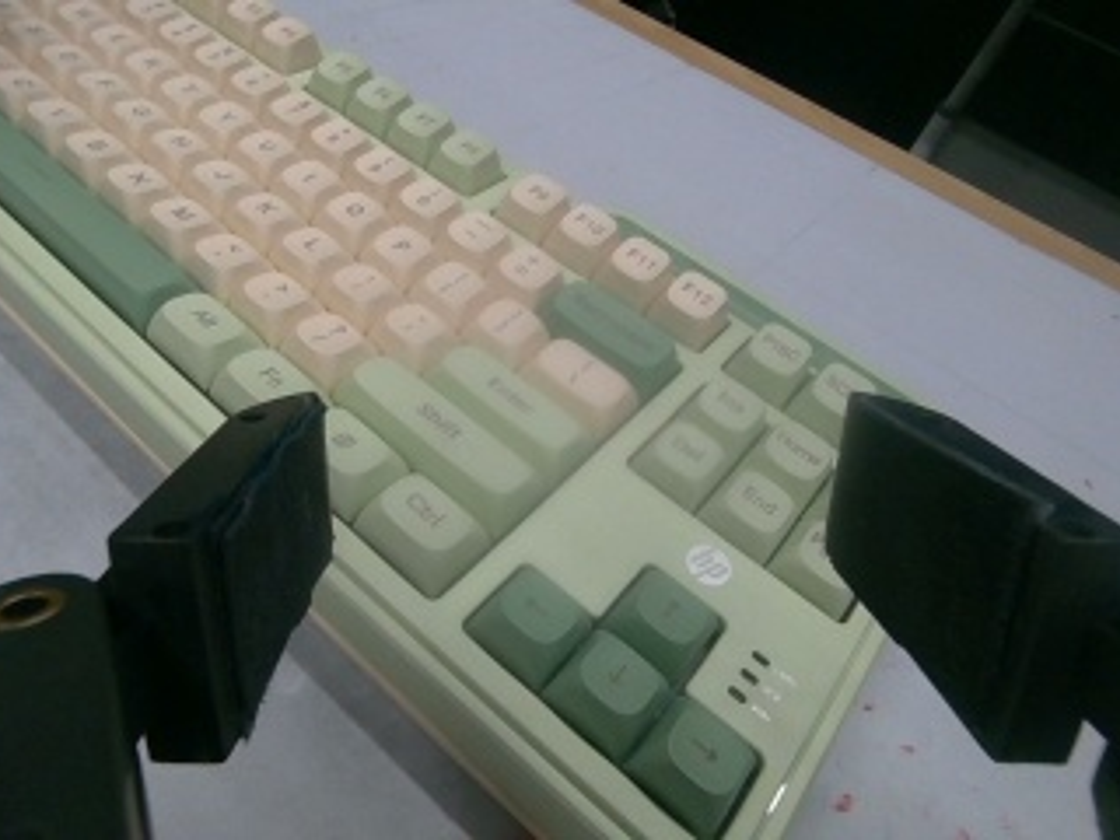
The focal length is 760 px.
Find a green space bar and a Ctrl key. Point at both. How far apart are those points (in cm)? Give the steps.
Green space bar: pixel (106, 253), depth: about 18.1 cm
Ctrl key: pixel (414, 523), depth: about 15.0 cm
Difference across the image: about 9.9 cm
Depth difference = 18.1 - 15.0 = 3.1 cm
Distance = sqrt(difference across the image^2 + depth difference^2) = sqrt(9.9^2 + 3.1^2) = 10.4 cm
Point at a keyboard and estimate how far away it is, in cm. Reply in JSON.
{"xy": [236, 218], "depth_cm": 20.2}
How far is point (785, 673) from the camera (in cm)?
15.1
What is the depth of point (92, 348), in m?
0.17
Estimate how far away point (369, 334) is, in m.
0.19
